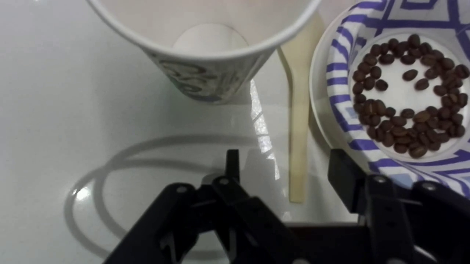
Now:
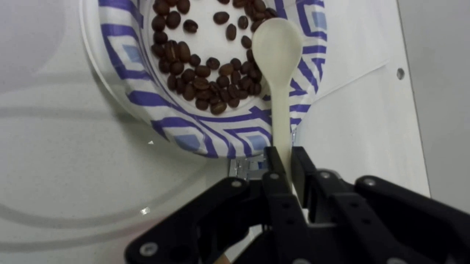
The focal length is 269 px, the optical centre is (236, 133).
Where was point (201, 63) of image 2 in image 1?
[395, 115]
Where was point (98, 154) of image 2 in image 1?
[315, 193]
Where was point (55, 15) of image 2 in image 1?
[288, 87]
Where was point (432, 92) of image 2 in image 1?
out of view
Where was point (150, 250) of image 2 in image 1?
on the gripper
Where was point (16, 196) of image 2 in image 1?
hidden
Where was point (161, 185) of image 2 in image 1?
hidden
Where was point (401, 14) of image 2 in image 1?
out of view
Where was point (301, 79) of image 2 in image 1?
out of view
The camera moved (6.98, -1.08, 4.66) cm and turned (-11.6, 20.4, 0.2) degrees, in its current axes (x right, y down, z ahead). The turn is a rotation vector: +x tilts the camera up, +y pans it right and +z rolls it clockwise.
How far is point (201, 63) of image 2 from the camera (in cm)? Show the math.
Match in image 1: (395, 115)
Lens distortion: small
With the camera's turn undone = (395, 115) rotated by (11.6, -20.4, -0.2) degrees = (287, 64)
Parallax in x = 287 - 201 = 86 px
Pixels from centre = 287 - 236 = 51 px
Depth = (focal length × move right - pixels from centre × move ahead) / parallax = (269 × 6.98 - 51 × 4.66) / 86 = (1877.62 - 237.66) / 86 = 1639.96 / 86 = 19.1 cm
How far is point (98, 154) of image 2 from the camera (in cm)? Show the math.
Match in image 1: (315, 193)
Lens distortion: small
With the camera's turn undone = (315, 193) rotated by (11.6, -20.4, -0.2) degrees = (216, 136)
Parallax in x = 216 - 98 = 118 px
Pixels from centre = 216 - 236 = -20 px
Depth = (focal length × move right - pixels from centre × move ahead) / parallax = (269 × 6.98 - (-20) × 4.66) / 118 = (1877.62 - (-93.2)) / 118 = 1970.82 / 118 = 16.7 cm
